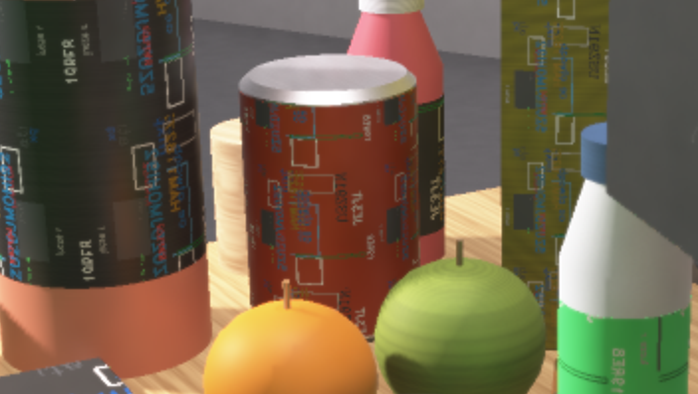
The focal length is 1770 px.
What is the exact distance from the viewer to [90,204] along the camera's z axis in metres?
0.696

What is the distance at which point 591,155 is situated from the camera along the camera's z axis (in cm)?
54.7

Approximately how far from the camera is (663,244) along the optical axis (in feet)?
1.796

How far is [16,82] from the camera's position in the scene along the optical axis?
0.686 meters

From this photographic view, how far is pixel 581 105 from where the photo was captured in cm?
69.9

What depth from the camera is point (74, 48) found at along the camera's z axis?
67.8cm

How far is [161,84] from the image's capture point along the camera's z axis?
0.698 m

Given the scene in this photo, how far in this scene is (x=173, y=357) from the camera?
0.729 meters
